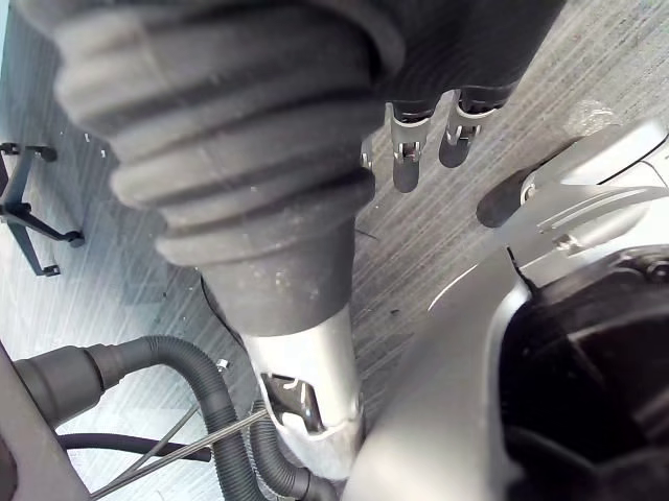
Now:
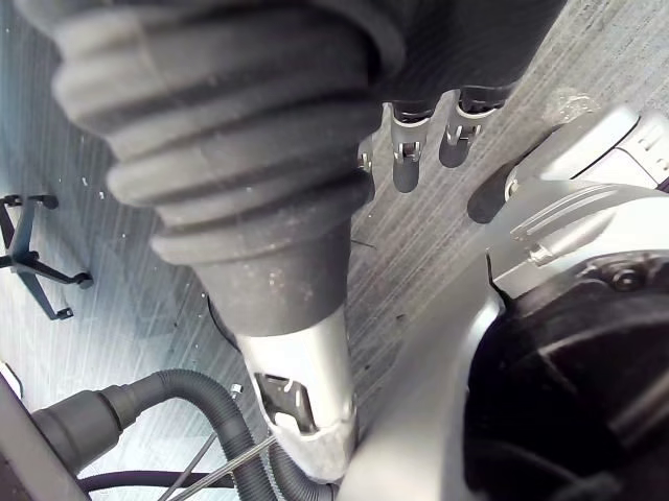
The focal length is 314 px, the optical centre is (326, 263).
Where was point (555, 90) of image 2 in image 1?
[580, 101]
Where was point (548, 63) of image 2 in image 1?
[576, 73]
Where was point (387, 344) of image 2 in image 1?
[377, 337]
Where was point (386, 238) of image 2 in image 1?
[390, 231]
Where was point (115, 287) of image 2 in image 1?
[107, 250]
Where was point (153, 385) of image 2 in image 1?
[140, 349]
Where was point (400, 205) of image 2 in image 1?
[409, 199]
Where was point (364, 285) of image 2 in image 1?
[362, 276]
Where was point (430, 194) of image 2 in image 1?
[441, 192]
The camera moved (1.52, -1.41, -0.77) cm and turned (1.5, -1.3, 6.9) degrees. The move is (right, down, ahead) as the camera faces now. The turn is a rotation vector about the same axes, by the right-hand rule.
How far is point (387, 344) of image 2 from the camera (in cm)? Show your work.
In image 1: (377, 337)
Lens distortion: small
Corrected for the turn = (377, 337) rotated by (-1.5, 1.3, -6.9) degrees = (394, 339)
Shift in x = 394 − 387 = 7 px, too small to triangulate
Depth by eye ≈ 72.3 cm
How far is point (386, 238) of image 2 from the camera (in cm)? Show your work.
In image 1: (390, 231)
Lens distortion: small
Corrected for the turn = (390, 231) rotated by (-1.5, 1.3, -6.9) degrees = (393, 231)
Shift in x = 393 − 386 = 7 px, too small to triangulate
Depth by eye ≈ 66.0 cm
